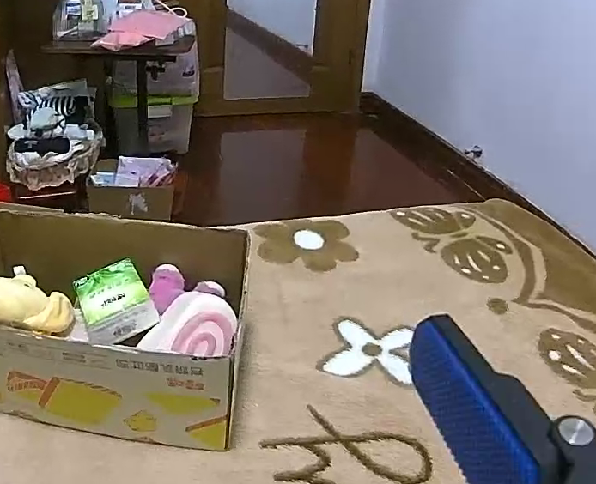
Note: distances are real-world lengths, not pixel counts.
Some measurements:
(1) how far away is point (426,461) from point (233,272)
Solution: 0.22m.
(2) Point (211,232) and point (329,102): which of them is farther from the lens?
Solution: Point (329,102).
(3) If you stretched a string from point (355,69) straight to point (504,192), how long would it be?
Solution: 0.97m.
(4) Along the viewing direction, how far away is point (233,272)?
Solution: 0.45m.
